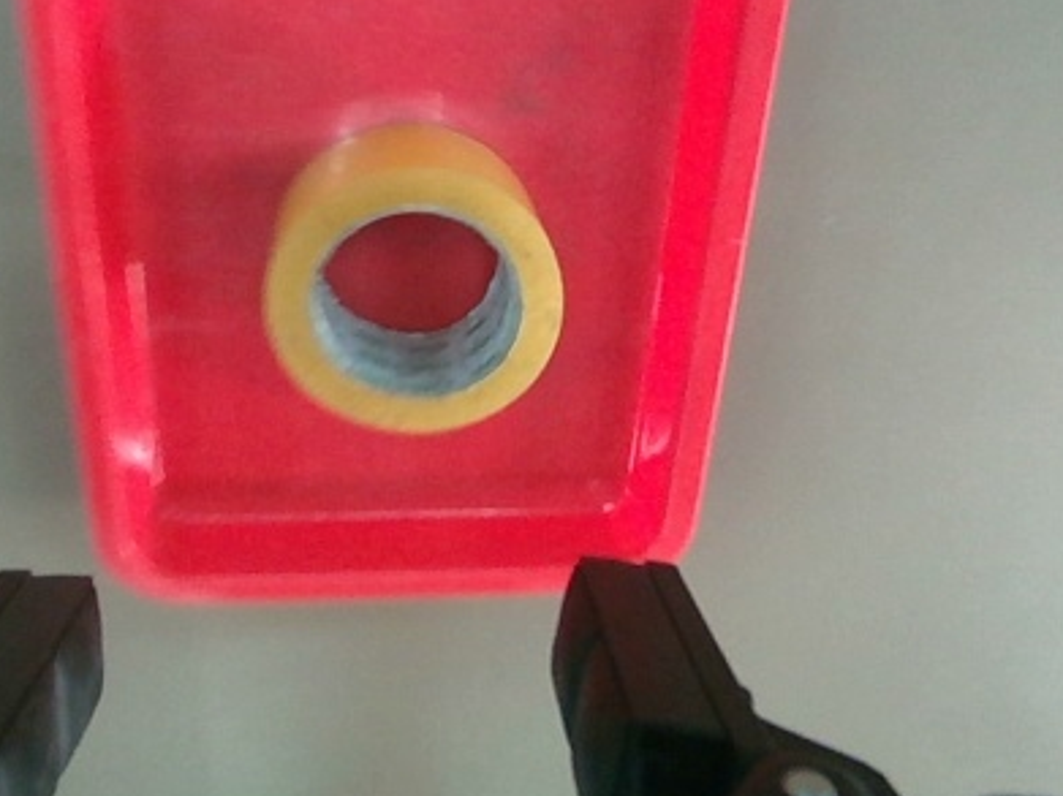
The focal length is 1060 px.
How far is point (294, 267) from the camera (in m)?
0.379
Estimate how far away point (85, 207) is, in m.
0.391
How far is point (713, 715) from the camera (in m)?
0.137
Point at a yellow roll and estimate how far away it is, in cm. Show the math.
Location: (411, 384)
Endpoints: (337, 146), (474, 420)
Span in pixels = sqrt((474 - 337)**2 + (420 - 146)**2) = 306 px
Actual span ~ 12.0 cm
Depth = focal length * actual span / span in pixels = 1060 * 12.0 / 306 = 41.6 cm
